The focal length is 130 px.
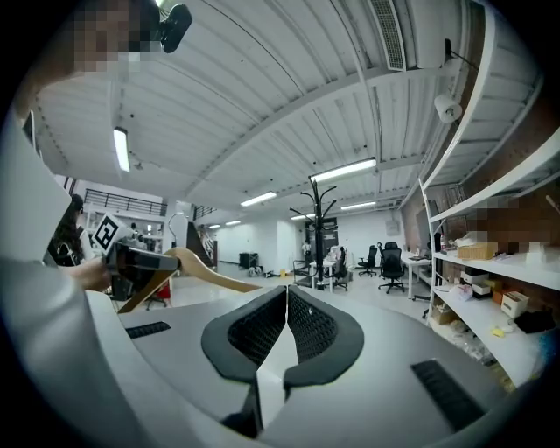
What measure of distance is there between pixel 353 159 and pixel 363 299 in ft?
9.788

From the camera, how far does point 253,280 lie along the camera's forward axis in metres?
4.601

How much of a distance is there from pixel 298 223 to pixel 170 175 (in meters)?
4.817

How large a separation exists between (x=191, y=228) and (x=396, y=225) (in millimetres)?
9075

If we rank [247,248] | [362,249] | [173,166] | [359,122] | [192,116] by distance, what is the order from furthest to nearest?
[247,248]
[362,249]
[173,166]
[359,122]
[192,116]

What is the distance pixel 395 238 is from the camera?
4.258 metres

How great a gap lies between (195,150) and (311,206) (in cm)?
443.7

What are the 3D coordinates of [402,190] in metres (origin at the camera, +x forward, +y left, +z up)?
(3.462, -3.907, 1.113)

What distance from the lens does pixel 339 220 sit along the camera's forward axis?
5.477 meters

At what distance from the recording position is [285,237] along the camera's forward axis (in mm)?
5353

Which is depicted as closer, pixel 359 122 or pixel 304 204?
pixel 359 122

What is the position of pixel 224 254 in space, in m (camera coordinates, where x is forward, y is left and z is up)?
(6.086, 2.964, -1.506)

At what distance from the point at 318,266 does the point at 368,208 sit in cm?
512.9

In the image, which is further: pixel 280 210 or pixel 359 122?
pixel 280 210

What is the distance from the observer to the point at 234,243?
588.1cm

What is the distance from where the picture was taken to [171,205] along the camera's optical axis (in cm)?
318.1

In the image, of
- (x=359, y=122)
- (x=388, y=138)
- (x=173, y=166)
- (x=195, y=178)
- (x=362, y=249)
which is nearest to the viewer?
(x=359, y=122)

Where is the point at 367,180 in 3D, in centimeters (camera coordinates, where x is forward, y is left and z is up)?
(319.1, -226.6, 118.4)

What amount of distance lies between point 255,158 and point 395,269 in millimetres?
4075

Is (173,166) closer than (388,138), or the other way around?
(388,138)

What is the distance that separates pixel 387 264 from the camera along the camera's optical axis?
110.54 inches

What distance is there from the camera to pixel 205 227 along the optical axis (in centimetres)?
600.6

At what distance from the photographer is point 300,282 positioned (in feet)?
11.860
